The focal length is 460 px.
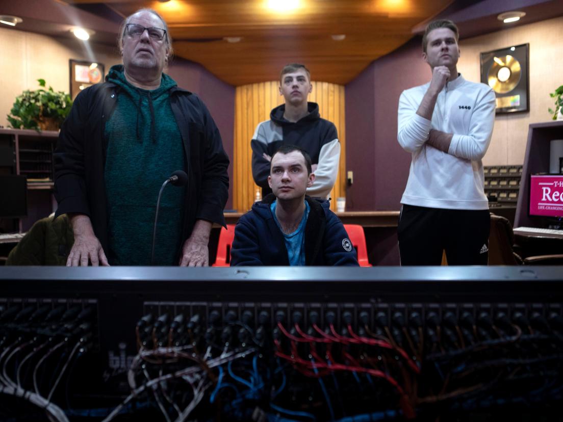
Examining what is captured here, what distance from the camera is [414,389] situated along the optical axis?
0.71m

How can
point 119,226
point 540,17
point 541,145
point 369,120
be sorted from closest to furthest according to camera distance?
1. point 119,226
2. point 541,145
3. point 540,17
4. point 369,120

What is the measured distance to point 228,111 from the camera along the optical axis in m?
6.85

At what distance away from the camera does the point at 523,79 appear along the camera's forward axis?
17.1 feet

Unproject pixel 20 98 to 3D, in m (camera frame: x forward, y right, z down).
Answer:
(4.58, -2.62, -1.13)

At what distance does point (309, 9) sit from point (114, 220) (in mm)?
3926

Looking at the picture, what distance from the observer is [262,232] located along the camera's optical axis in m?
1.79

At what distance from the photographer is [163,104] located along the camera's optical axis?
164cm

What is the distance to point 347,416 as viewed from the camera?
752 millimetres

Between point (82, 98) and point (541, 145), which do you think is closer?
point (82, 98)

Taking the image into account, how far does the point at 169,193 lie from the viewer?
159 cm

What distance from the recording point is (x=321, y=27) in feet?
16.8

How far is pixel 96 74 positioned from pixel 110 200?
16.1 ft

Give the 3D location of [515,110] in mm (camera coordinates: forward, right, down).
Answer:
(5303, 2678, -1145)

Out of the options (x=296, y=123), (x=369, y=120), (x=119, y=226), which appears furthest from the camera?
(x=369, y=120)

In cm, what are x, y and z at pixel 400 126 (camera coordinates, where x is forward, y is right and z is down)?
(206, 53, -38)

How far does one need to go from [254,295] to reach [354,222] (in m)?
3.49

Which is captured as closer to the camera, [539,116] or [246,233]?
[246,233]

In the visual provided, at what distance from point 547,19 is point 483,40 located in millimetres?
682

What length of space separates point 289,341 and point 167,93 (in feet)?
3.83

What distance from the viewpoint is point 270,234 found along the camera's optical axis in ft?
5.90

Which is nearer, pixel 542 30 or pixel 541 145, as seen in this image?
pixel 541 145

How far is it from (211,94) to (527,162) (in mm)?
4216
